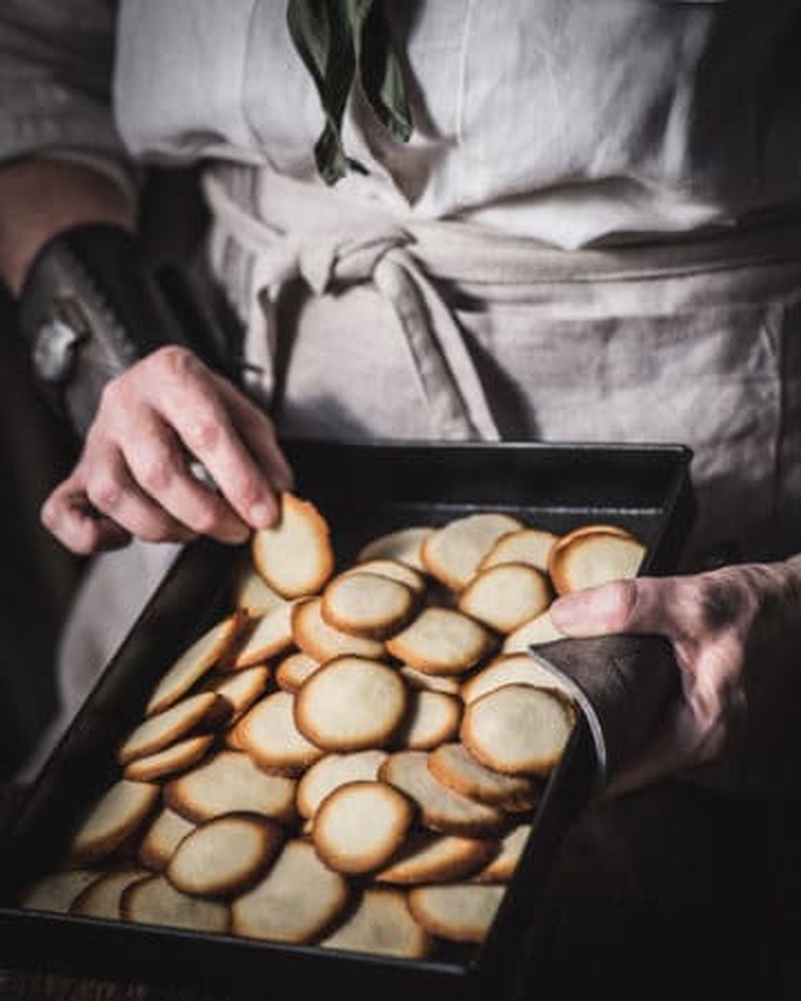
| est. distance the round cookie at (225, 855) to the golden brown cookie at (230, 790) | 4.4 centimetres |
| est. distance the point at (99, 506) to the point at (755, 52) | 43.0 centimetres |
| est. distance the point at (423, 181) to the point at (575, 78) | 12.0 centimetres |
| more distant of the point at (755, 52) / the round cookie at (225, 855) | the point at (755, 52) |
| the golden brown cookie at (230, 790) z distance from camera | 85.5 centimetres |
